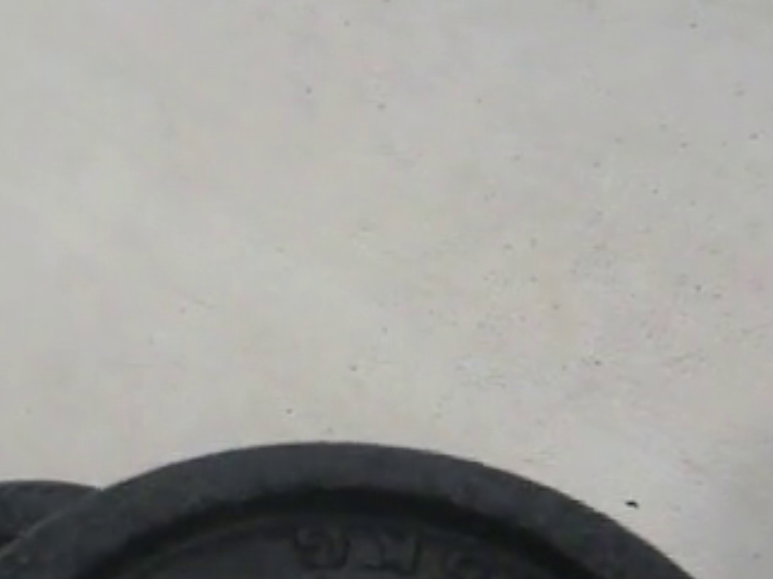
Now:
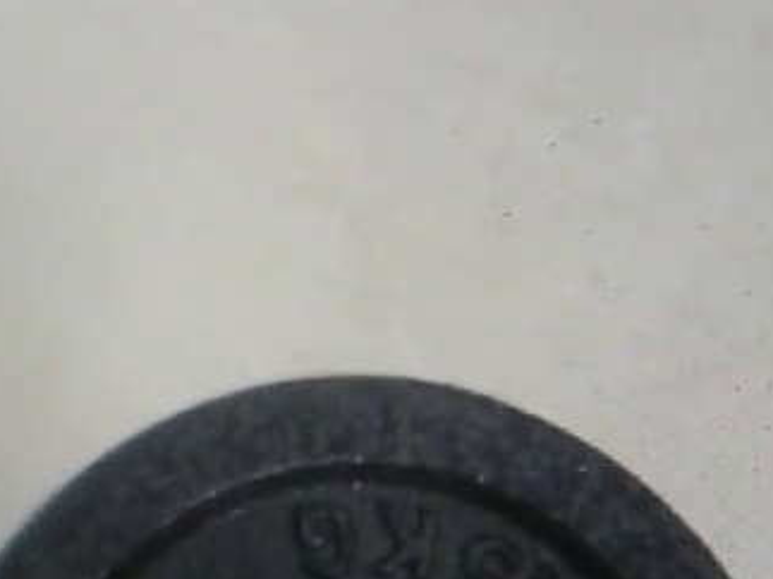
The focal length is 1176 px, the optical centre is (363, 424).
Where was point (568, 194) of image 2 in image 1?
[361, 70]
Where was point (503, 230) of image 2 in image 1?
[302, 106]
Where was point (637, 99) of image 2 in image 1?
out of view
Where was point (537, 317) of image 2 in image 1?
[334, 187]
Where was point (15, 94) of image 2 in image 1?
out of view
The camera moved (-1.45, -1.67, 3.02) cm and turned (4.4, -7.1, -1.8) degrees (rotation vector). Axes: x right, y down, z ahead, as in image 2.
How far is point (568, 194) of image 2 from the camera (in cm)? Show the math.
In image 1: (361, 70)
Lens distortion: small
Without the rotation = (361, 70) rotated by (-4.4, 7.1, 1.8) degrees = (516, 167)
Disparity in x = 516 - 568 = -52 px
Pixels from centre = 516 - 363 = 153 px
Depth = (focal length · move right - pixels from centre · move ahead) / disparity = (1176 · (-1.45) - 153 · 3.02) / (-52) = (-1705.2 - 462.06) / (-52) = -2167.26 / (-52) = 41.7 cm
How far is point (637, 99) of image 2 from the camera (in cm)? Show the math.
In image 1: out of view, so can't triangulate
Depth ≈ 42.0 cm
